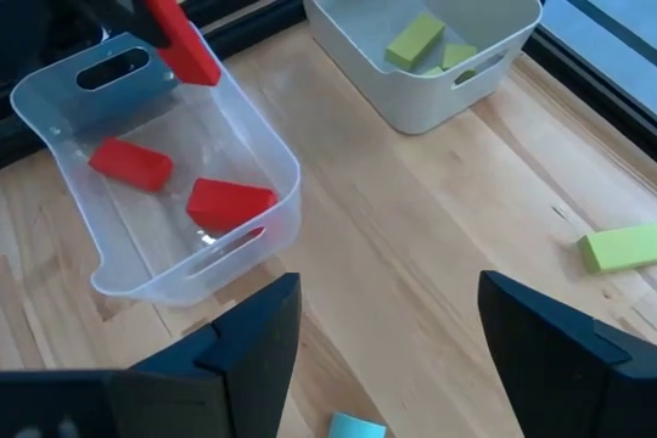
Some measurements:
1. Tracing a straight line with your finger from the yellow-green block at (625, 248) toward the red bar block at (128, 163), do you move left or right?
Left.
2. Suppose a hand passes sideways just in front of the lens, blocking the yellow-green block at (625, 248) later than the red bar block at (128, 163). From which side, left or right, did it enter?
Left.
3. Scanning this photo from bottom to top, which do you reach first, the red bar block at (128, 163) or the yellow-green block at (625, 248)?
The yellow-green block.
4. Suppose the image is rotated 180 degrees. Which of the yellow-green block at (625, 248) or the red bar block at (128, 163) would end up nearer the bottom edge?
The red bar block.
